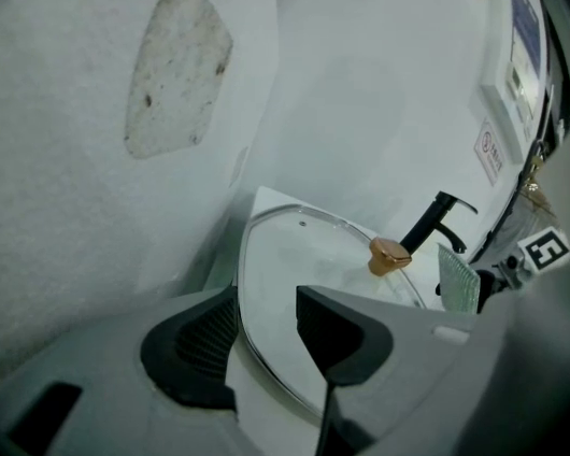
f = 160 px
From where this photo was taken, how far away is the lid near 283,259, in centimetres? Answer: 18.7
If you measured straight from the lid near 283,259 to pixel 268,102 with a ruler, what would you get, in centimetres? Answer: 26.5
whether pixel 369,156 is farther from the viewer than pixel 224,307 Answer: Yep.
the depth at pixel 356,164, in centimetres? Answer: 31.5
